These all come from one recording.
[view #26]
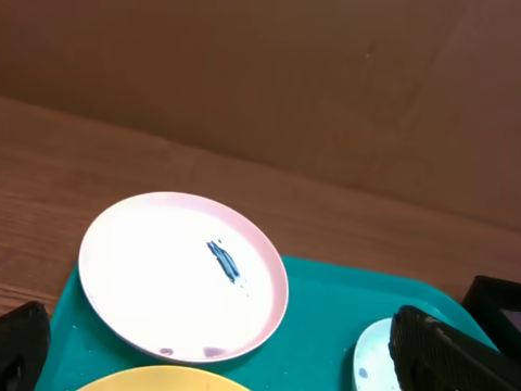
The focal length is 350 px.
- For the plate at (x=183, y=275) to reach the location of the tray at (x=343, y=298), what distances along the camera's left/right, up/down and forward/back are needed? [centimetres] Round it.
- right 16 cm, down 4 cm and forward 5 cm
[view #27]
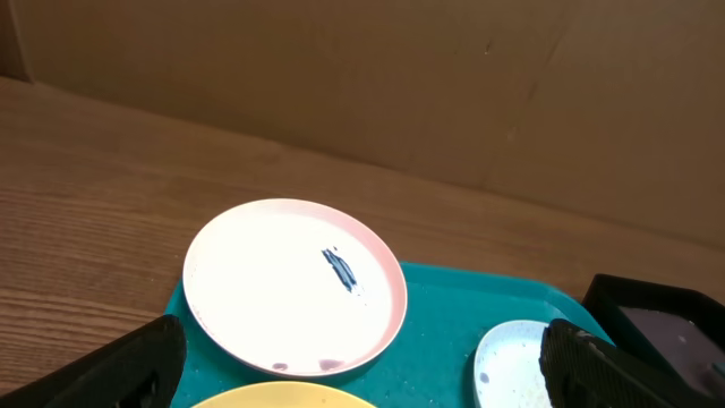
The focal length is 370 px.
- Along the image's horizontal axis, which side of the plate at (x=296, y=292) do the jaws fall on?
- right
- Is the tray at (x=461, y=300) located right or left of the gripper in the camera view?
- right
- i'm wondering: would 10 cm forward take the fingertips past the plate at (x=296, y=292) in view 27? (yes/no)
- no
